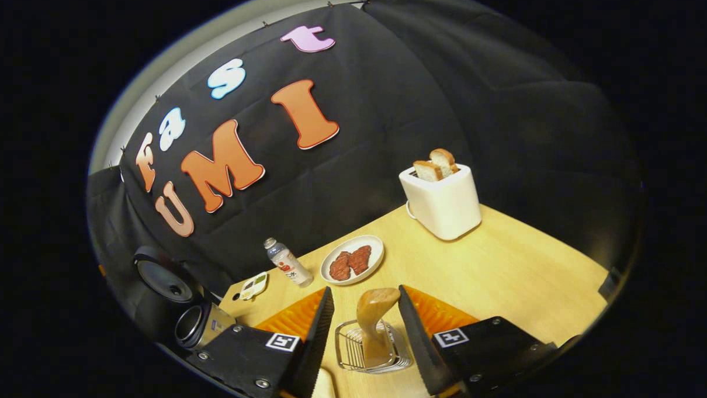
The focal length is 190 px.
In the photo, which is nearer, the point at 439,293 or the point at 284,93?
the point at 439,293

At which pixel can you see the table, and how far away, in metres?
(499, 272), 0.223 metres

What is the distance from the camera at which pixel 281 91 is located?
0.557 m

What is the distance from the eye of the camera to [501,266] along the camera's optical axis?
23.0 centimetres

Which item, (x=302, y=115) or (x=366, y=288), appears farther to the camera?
(x=302, y=115)

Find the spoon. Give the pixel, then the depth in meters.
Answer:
[370, 324], 0.119 meters

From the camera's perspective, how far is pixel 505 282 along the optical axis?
7.78 inches

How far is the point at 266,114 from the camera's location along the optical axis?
0.581 meters

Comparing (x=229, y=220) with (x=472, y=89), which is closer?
(x=472, y=89)

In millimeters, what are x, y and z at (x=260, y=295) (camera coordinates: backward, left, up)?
(-540, 344, -394)

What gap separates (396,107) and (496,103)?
0.378 m

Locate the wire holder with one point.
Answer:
(370,350)

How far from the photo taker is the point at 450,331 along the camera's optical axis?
58 mm

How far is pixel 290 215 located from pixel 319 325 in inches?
26.14

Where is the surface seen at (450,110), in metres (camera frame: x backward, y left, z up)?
(-0.616, -0.391, 0.420)

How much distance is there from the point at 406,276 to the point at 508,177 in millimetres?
584

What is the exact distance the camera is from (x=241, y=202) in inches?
26.17

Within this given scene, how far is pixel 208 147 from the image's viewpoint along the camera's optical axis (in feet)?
1.875

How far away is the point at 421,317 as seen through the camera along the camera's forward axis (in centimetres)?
8.3

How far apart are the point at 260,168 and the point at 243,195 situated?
14.6 cm
